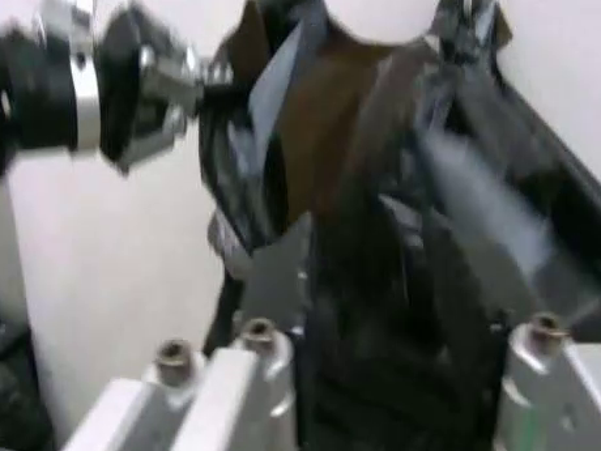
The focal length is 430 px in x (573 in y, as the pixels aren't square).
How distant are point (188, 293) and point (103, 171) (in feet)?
0.647

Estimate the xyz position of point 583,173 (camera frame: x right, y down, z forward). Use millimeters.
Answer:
(255, -35, 366)

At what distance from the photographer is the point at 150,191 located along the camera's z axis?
63.4 cm

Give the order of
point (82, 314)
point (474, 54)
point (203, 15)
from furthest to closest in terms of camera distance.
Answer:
point (82, 314) > point (203, 15) > point (474, 54)

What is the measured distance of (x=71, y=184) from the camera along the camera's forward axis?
0.701 meters

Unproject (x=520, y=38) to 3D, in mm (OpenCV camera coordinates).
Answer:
(217, -138, 406)

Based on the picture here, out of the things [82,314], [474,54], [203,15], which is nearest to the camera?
[474,54]

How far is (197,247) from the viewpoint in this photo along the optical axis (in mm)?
613

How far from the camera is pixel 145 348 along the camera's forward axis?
0.687 meters

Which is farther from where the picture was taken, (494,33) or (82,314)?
(82,314)

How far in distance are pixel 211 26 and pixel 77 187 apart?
31.8cm

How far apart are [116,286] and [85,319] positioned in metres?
0.096

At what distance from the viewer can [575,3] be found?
15.06 inches

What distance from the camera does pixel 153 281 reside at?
0.658m

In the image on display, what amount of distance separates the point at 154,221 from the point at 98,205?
11.3cm

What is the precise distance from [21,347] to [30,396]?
7.8 centimetres

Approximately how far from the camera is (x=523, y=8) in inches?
15.81

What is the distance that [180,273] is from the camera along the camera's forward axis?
63.3cm

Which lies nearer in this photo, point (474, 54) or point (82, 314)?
point (474, 54)

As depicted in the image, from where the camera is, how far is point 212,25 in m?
0.551

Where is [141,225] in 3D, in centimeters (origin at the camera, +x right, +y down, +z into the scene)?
(-23.9, 0.0, 65.2)

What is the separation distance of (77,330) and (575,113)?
30.43 inches
